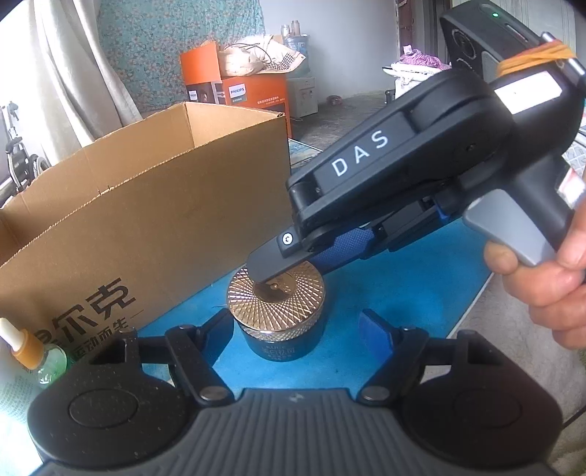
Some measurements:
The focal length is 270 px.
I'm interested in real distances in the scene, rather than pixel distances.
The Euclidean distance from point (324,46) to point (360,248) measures 287.8 cm.
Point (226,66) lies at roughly 113.0 cm from the camera.
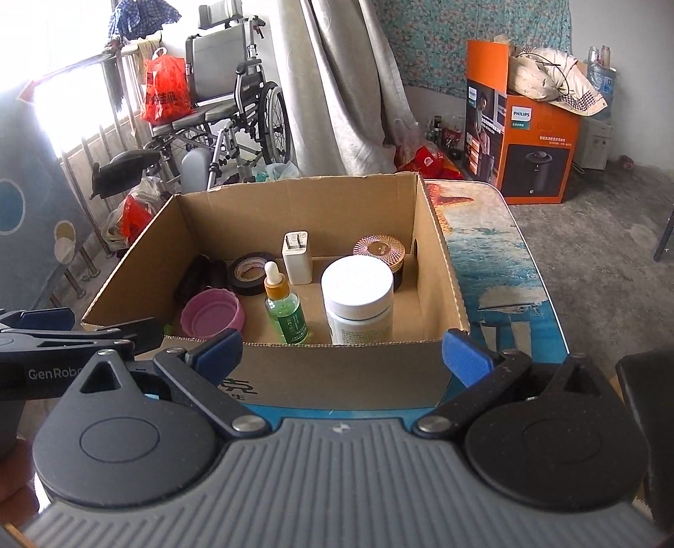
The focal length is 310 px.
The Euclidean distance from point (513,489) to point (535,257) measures 125.3 cm.
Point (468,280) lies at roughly 37.0 cm from the camera.
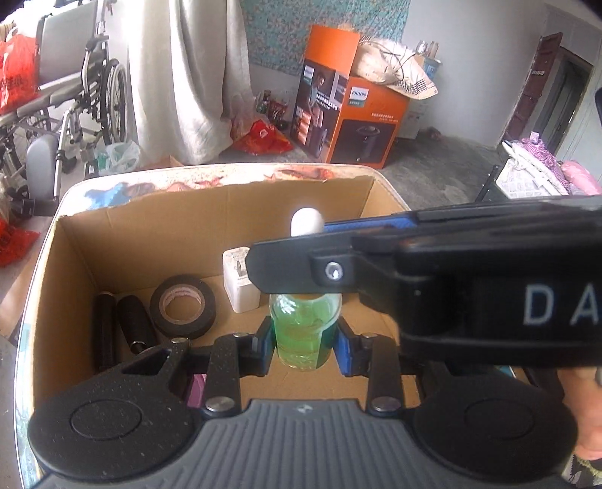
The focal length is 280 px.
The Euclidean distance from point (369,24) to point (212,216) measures 211.3 cm.
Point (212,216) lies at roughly 23.8 cm from the camera.
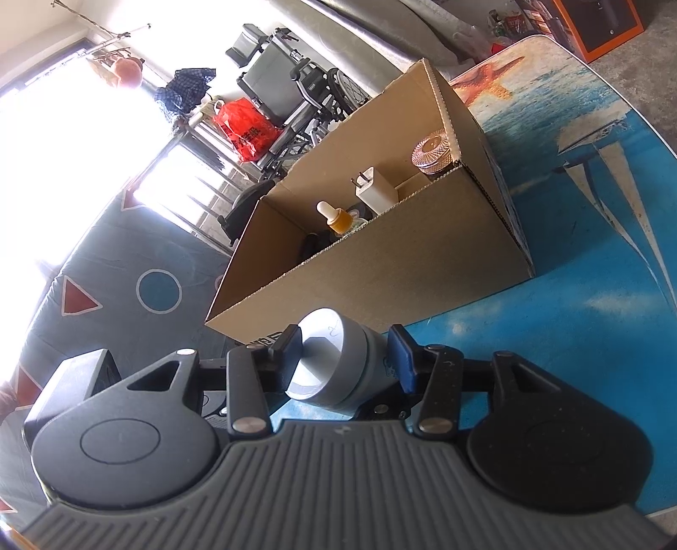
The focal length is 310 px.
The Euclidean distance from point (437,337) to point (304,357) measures 13.7 cm.
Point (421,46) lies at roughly 106.1 cm from the camera.
